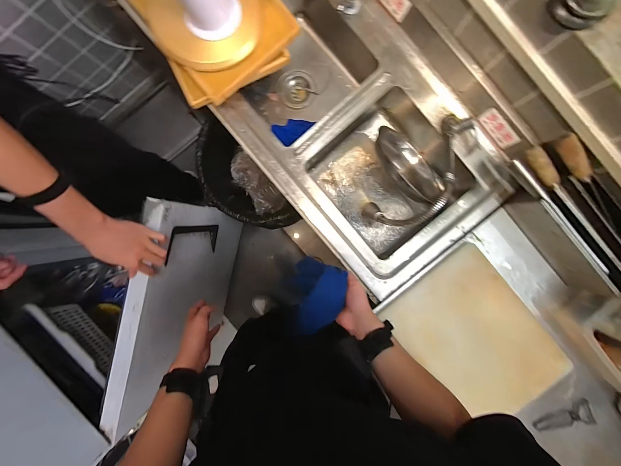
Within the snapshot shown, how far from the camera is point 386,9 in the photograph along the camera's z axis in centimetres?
63.3

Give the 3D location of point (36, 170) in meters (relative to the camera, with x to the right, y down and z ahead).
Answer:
(-0.407, -0.093, 0.404)

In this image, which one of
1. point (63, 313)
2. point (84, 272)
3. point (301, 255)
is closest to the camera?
point (63, 313)

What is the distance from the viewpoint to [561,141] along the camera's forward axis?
528 millimetres

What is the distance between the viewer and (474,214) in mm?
667

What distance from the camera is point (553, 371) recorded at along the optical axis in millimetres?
697

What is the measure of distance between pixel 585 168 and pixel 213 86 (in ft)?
2.610

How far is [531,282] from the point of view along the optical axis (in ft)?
2.263

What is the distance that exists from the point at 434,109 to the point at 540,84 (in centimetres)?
20.0

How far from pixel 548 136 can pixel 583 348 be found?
0.521 meters

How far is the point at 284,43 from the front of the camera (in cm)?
61.1

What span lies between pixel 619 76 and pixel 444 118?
293 mm

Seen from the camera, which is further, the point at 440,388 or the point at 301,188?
the point at 301,188

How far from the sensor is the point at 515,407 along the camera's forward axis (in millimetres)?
697

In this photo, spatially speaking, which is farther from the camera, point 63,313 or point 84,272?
point 84,272

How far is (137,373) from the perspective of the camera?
65.4 centimetres

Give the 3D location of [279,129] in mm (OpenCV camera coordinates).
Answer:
(-85, -280, 738)

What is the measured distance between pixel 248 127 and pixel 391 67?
1.206ft

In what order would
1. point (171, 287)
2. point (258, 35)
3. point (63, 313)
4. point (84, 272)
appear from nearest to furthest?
point (258, 35), point (171, 287), point (63, 313), point (84, 272)

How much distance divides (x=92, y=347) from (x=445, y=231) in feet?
3.554

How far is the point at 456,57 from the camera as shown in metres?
0.614

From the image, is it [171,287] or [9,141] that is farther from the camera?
[171,287]

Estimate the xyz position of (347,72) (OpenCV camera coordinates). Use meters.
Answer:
(0.110, -0.472, 0.799)
